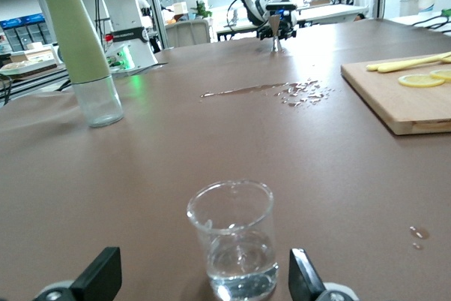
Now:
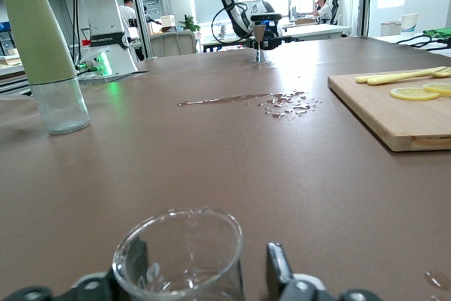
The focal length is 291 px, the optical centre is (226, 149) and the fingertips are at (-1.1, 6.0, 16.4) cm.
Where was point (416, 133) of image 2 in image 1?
[416, 118]
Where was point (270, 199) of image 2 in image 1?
[289, 177]
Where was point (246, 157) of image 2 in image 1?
[267, 143]
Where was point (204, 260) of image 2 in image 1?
[244, 217]
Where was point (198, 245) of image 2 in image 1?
[239, 206]
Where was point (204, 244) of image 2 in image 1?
[244, 205]
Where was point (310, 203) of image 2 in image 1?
[322, 179]
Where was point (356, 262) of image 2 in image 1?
[357, 222]
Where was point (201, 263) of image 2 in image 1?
[243, 219]
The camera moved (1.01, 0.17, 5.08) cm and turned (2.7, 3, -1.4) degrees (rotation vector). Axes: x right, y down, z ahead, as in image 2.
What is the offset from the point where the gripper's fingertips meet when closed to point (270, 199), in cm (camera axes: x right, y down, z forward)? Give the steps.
Same point in image 1: (289, 177)
Lens distortion: small
Without the rotation = (289, 177) rotated by (-2.7, -3, 1.4) degrees = (273, 192)
Parallax in y = 192 - 199 = -7 px, too small to triangulate
Estimated depth ≈ 23.7 cm
Right of the camera = (x - centre x) * depth / focal length = (270 - 226) * 23.7 / 291 = 3.6 cm
Down from the camera = (y - centre y) * depth / focal length = (199 - 149) * 23.7 / 291 = 4.1 cm
From the fingertips = (right, down, depth) - fingertips = (3.6, 4.1, 23.7) - (-1.1, 6.0, 16.4) = (4.7, -1.9, 7.3) cm
Between the fingers? no
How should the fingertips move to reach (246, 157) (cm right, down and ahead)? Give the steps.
Same point in image 1: (267, 143)
Lens distortion: small
Without the rotation = (267, 143) rotated by (-2.7, -3, 1.4) degrees = (252, 158)
Parallax in x = 252 - 246 = 6 px, too small to triangulate
Estimated depth ≈ 31.6 cm
Right of the camera = (x - centre x) * depth / focal length = (246 - 226) * 31.6 / 291 = 2.2 cm
Down from the camera = (y - centre y) * depth / focal length = (157 - 149) * 31.6 / 291 = 0.9 cm
From the fingertips = (right, down, depth) - fingertips = (2.2, 0.9, 31.6) - (-1.1, 6.0, 16.4) = (3.3, -5.1, 15.2) cm
Between the fingers? no
